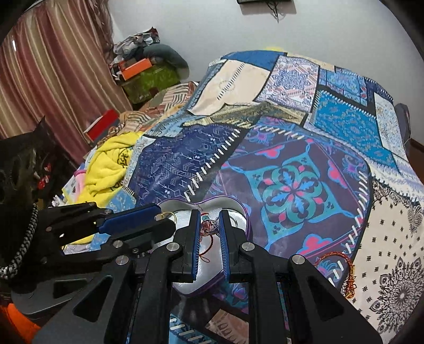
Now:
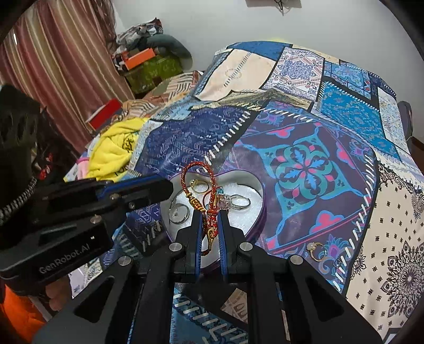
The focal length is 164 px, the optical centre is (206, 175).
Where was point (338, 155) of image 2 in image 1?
[329, 175]
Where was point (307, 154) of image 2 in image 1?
[296, 175]
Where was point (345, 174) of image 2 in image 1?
[336, 195]
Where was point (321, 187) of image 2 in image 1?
[309, 211]
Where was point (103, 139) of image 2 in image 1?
[99, 153]
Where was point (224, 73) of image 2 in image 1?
[217, 85]
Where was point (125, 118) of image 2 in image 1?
[121, 131]
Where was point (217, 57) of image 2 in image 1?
[211, 68]
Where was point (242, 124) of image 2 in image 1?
[231, 144]
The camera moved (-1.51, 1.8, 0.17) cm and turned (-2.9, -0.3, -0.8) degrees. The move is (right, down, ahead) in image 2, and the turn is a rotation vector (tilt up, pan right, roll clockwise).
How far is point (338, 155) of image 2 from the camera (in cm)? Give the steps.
Same point in image 1: (329, 175)
Lens distortion: too large to triangulate
Depth by eye ≈ 15.2 cm
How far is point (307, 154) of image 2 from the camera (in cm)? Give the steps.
Same point in image 1: (296, 175)
Lens distortion: too large to triangulate
Depth by eye ≈ 16.6 cm
